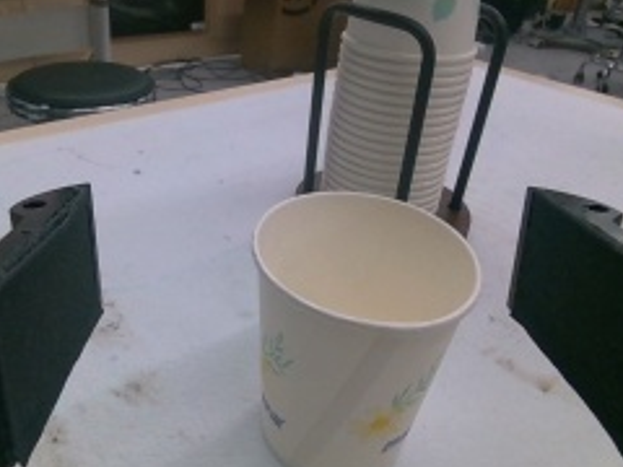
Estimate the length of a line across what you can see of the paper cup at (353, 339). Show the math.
Actual span ≈ 5.6 cm
Edges: (260, 339), (450, 339)
Apparent span = 450 - 260 = 190 px
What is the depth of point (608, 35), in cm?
400.5
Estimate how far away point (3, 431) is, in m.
0.07
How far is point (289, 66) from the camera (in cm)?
269.8
